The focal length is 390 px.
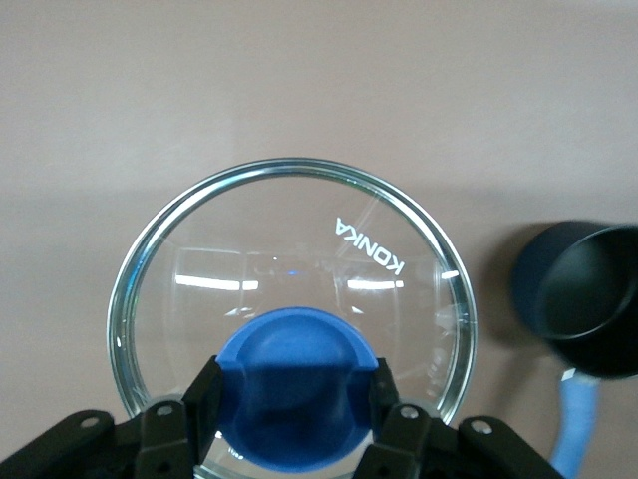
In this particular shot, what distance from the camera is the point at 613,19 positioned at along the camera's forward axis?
42.7cm

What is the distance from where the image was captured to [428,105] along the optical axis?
1.461ft

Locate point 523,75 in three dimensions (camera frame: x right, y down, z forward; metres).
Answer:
(0.231, -0.193, 0.438)

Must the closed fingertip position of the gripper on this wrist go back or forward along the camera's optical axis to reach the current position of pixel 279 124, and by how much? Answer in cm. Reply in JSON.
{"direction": "forward", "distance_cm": 28.7}

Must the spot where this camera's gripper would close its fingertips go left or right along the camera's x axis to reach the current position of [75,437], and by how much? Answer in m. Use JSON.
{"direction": "left", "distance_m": 0.053}

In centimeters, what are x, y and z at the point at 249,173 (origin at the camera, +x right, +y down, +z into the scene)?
(-3.3, -3.2, 17.4)

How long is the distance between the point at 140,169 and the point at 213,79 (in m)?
0.139

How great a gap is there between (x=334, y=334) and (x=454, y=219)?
373mm

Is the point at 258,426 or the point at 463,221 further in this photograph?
the point at 463,221

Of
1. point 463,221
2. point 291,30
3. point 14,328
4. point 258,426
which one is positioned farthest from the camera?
point 14,328

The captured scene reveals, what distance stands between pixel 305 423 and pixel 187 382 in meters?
0.379

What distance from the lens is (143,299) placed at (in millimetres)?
437

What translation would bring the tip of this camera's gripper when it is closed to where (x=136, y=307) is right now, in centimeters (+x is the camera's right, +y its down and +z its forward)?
(-7.5, -3.3, 1.1)

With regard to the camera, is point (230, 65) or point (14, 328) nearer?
point (230, 65)

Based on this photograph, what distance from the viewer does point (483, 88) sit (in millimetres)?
441

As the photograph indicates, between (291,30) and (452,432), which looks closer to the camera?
(452,432)

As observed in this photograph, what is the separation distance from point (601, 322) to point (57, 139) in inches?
27.77

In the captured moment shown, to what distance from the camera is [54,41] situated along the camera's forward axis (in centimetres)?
44.0

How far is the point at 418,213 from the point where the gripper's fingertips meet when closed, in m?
0.094

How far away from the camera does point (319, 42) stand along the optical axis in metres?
0.436

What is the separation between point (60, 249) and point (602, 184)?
2.196 feet

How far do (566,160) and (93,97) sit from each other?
1.847 feet

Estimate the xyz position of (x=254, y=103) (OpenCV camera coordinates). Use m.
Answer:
(-0.078, -0.163, 0.448)

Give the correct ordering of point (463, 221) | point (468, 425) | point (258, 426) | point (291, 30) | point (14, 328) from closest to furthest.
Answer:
point (468, 425) → point (258, 426) → point (291, 30) → point (463, 221) → point (14, 328)

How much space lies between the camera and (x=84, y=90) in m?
0.448

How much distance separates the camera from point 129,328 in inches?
6.87

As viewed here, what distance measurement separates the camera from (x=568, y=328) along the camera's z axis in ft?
1.584
